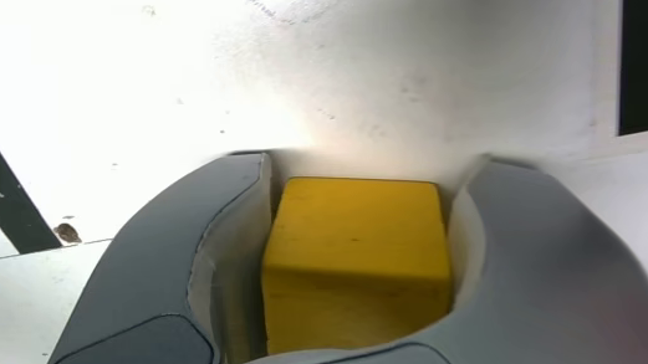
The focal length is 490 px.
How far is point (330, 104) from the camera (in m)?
0.13
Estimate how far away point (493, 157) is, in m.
0.12
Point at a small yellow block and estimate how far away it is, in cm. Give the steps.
Location: (357, 259)
Edges: (263, 267), (447, 253)
Apparent size = sqrt((447 - 263)**2 + (267 - 253)**2) = 185 px
True size ~ 4.0 cm
Depth = focal length * true size / apparent size = 490 * 4.0 / 185 = 10.6 cm
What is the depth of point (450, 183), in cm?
13.1
